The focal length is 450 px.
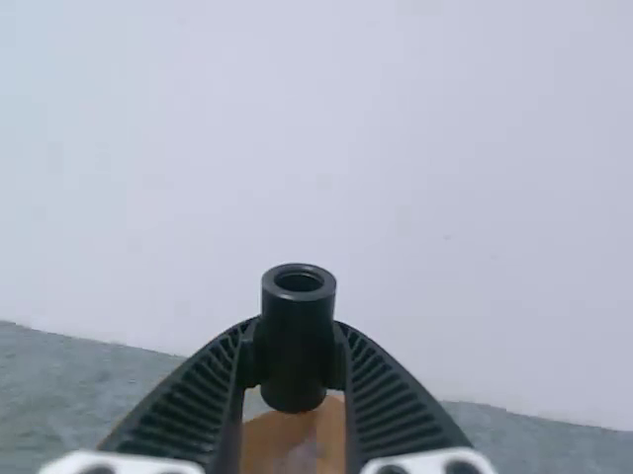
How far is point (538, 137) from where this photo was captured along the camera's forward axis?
0.391 metres

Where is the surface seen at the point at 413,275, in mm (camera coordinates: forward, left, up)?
(442, -100, -41)

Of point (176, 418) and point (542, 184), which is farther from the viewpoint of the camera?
point (542, 184)

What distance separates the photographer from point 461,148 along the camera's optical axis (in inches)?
15.89

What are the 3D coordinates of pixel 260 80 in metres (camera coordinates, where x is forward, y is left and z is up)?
(0.414, 0.048, 0.142)

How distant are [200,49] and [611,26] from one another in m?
0.347

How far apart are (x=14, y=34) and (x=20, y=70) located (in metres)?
0.035

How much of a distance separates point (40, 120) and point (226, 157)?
200mm

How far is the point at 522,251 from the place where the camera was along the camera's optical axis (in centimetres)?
41.9

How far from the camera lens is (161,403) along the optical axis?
89 millimetres

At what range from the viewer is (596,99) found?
0.377 m

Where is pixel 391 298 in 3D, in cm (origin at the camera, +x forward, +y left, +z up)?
(45.0, -7.9, -6.6)

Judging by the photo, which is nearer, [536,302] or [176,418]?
[176,418]

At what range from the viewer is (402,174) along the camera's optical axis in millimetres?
419

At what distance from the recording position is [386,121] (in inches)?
16.05

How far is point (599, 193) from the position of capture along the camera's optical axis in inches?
15.60

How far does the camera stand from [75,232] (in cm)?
49.1

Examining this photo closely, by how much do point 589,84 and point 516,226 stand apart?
13.2cm

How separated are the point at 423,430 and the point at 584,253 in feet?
1.315

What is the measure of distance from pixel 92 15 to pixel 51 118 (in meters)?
0.114

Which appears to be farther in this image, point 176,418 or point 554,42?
point 554,42
